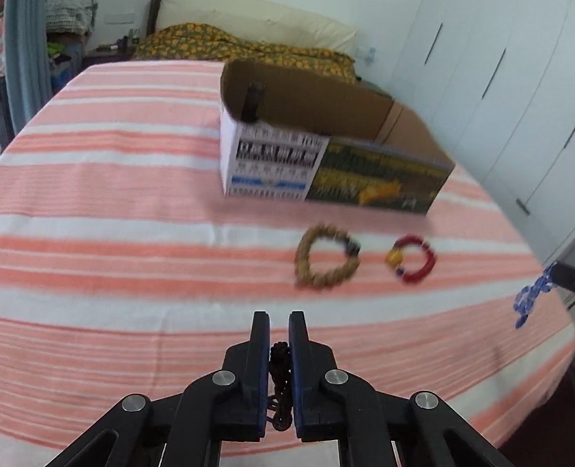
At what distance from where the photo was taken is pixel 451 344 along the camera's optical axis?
23.1 cm

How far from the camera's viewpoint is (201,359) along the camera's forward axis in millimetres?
168

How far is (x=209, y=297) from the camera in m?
0.203

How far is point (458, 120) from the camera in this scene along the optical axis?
6.557 ft

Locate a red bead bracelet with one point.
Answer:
(425, 259)

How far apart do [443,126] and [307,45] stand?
1344 millimetres

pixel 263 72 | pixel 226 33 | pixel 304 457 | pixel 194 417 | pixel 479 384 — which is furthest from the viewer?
pixel 226 33

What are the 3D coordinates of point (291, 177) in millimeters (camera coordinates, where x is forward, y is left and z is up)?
(292, -4, 56)

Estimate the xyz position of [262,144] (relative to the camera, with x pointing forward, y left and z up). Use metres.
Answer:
(0.257, 0.022, 0.081)

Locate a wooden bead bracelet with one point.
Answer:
(301, 259)

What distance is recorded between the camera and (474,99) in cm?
181.2

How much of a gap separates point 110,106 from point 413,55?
296.6 cm

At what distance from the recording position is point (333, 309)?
0.226m

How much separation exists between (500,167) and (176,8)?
2674 millimetres

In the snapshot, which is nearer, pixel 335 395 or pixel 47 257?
pixel 335 395

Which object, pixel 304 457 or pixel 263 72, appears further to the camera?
pixel 263 72

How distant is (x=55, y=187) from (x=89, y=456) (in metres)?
0.287

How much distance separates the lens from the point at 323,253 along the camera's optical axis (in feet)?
0.883

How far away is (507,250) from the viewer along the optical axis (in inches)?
15.83

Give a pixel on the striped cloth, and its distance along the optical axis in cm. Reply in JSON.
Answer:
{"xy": [89, 264], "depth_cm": 18.8}

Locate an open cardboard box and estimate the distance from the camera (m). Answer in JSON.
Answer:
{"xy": [326, 160], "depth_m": 0.283}
